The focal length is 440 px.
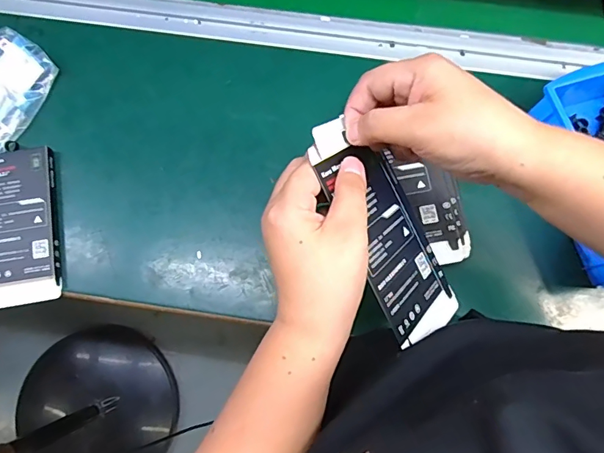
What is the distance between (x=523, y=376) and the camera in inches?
8.08

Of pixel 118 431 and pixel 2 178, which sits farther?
pixel 118 431

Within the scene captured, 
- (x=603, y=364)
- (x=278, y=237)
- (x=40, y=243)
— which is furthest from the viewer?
(x=40, y=243)

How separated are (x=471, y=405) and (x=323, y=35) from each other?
1.343 feet

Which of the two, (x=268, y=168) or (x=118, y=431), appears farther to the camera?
(x=118, y=431)

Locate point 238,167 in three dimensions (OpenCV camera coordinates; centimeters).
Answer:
(-6.6, -6.1, 45.3)

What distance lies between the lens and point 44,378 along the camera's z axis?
3.693ft

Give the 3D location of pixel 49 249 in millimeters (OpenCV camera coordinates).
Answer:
(-241, 22, 411)

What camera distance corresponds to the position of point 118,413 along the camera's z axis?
1.059 m

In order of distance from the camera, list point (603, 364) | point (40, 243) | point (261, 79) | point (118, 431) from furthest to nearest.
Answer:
point (118, 431) > point (261, 79) > point (40, 243) > point (603, 364)

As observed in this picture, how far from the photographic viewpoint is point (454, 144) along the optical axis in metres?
0.266

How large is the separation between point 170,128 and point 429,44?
0.969 ft

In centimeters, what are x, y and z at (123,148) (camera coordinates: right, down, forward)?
(-18.6, -8.1, 45.0)

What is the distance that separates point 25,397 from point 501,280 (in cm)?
114.9

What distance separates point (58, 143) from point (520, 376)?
449 millimetres

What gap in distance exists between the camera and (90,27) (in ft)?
1.567

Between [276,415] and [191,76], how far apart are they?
368mm

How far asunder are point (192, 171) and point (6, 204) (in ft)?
0.591

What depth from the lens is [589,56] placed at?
0.499 metres

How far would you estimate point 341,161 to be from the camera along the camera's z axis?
0.976 feet

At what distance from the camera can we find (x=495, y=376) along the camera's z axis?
21.7cm

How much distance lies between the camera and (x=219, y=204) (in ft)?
1.456

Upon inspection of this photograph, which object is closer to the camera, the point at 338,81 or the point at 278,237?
the point at 278,237
